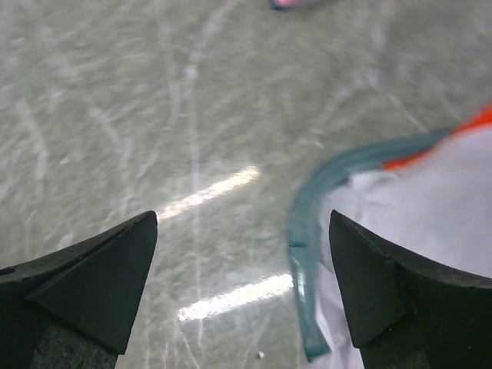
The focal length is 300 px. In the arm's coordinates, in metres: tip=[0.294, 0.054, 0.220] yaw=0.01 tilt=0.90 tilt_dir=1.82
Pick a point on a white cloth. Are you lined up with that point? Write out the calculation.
White cloth: at (431, 207)
Spot straight below the gripper: (301, 196)
Offset right in the picture: about 0.120 m
Offset up in the picture: about -0.003 m
Picture right, in the arm's axes = (cos(yaw), sin(yaw)) = (cos(0.01), sin(0.01)) = (1.000, 0.010)
Picture up, in the arm's axes = (-sin(yaw), cos(yaw)) = (-0.010, 1.000)
Move = offset right * picture right + offset up * picture up = 0.120 * (1.000, 0.010) + (-0.003) * (-0.010, 1.000) = (0.120, -0.002) m
New position = tip + move = (0.294, 0.054) + (0.120, -0.002) = (0.414, 0.052) m
Distance to move = sqrt(0.120^2 + (-0.002)^2) = 0.120 m
Lined up (within 0.02 m)? 0.120 >= 0.02, so no
